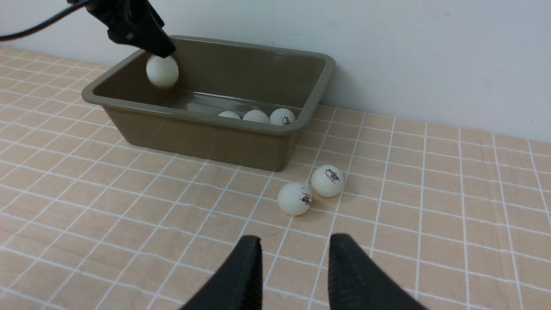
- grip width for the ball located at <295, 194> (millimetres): 40
